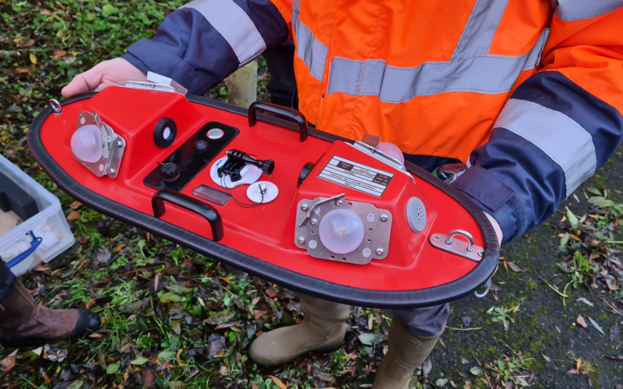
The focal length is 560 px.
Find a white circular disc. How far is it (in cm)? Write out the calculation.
Pixel: (245, 174)
Edges: (209, 173), (261, 175)
Size in the image = sqrt((261 - 209)^2 + (175 - 173)^2) = 52 px
Physical size: about 8.5 cm
Distance from the camera = focal length * physical size / size in the image = 560 * 8.5 / 52 = 91.5 cm
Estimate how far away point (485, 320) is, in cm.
143.8
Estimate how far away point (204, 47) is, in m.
1.074
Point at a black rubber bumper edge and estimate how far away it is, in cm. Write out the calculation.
Pixel: (262, 264)
Edges: (32, 152), (483, 280)
Size in the image = sqrt((483 - 32)^2 + (280 - 152)^2) = 469 px
Physical size: about 69.1 cm
Distance from the camera = focal length * physical size / size in the image = 560 * 69.1 / 469 = 82.5 cm
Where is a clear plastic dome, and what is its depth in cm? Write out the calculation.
Pixel: (341, 231)
Edges: (320, 222), (363, 240)
Size in the image = sqrt((363 - 320)^2 + (240 - 222)^2) = 47 px
Physical size: about 6.6 cm
Distance from the camera = focal length * physical size / size in the image = 560 * 6.6 / 47 = 78.6 cm
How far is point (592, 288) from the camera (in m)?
1.520
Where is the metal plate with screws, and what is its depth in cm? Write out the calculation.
Pixel: (364, 213)
Edges: (296, 222), (389, 236)
Size in the image = sqrt((389 - 296)^2 + (236 - 222)^2) = 94 px
Physical size: about 13.7 cm
Distance from the camera = focal length * physical size / size in the image = 560 * 13.7 / 94 = 81.6 cm
